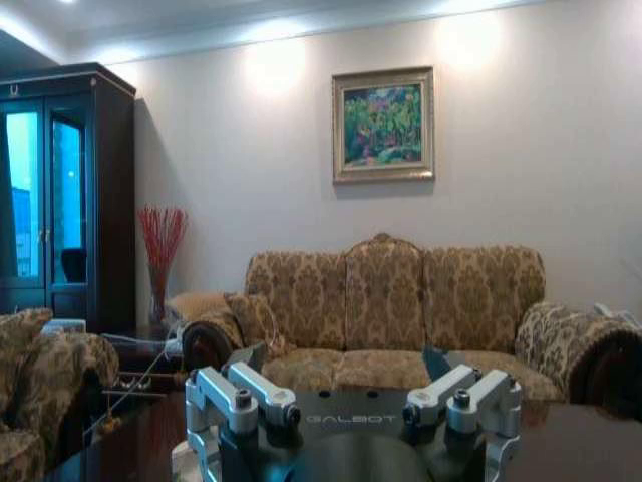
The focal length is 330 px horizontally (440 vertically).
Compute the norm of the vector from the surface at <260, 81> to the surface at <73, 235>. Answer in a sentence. The 3D distance between the surface at <260, 81> and the surface at <73, 235> comes to 175.7 centimeters.
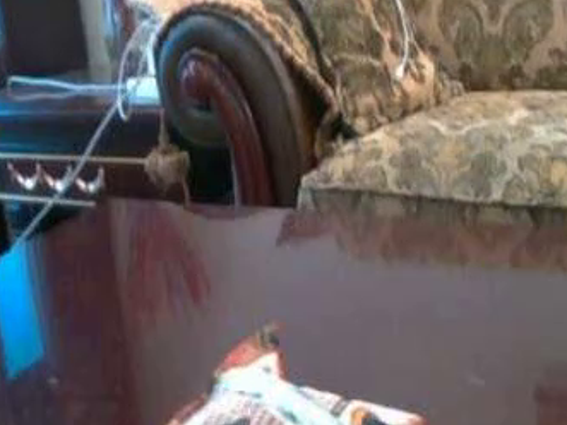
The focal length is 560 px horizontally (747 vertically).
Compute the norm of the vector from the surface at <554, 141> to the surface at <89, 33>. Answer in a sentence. The 3D distance between the surface at <554, 141> and the surface at <89, 33> comes to 194.5 centimeters.
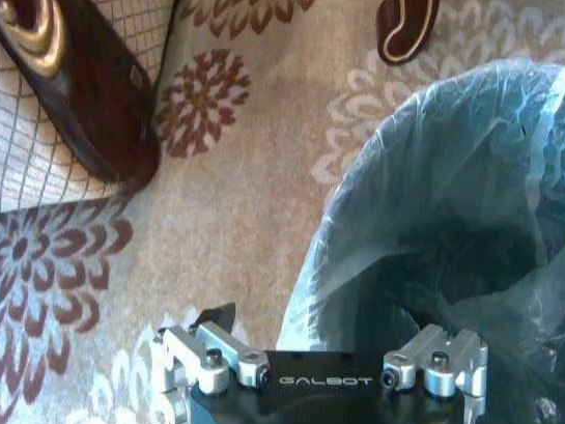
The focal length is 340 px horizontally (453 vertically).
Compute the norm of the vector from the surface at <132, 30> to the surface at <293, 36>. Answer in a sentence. The 3D distance between the surface at <132, 30> and the surface at <293, 36> comes to 31.9 centimeters.
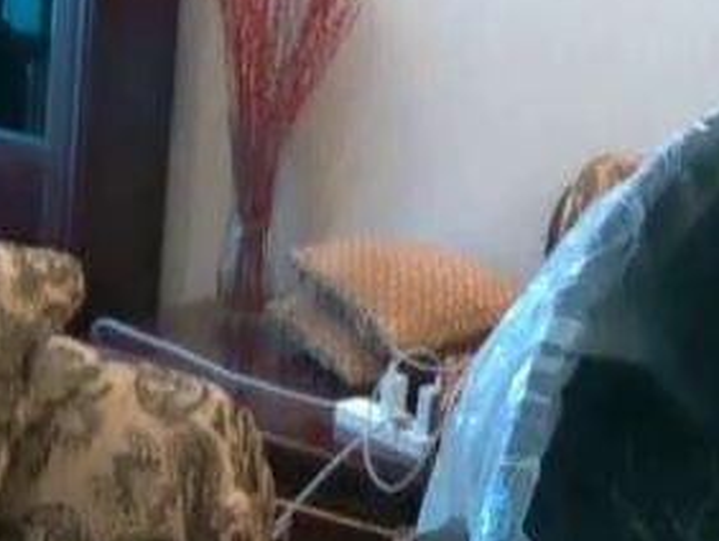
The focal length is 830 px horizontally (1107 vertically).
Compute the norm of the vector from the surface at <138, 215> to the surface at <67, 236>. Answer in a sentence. The 3D distance between the surface at <138, 215> and the surface at <67, 236> comes to 29.4 centimeters.
